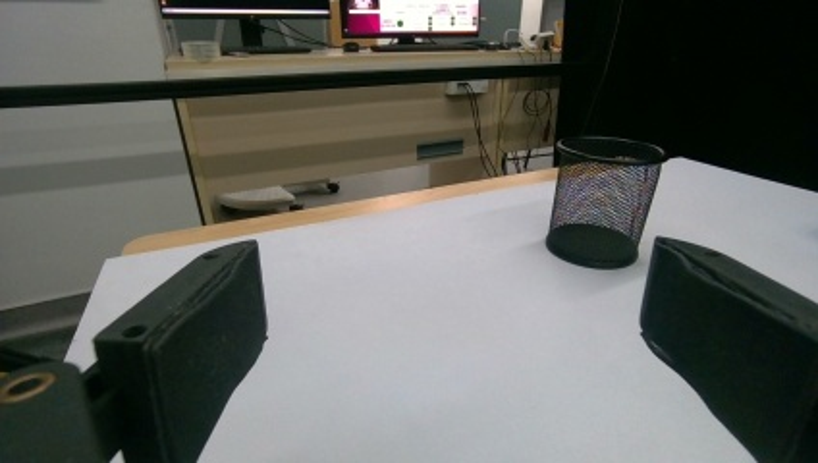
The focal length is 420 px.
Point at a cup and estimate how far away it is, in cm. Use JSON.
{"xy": [606, 201], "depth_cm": 34.3}
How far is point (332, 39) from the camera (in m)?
1.733
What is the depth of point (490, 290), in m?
0.338
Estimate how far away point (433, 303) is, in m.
0.320
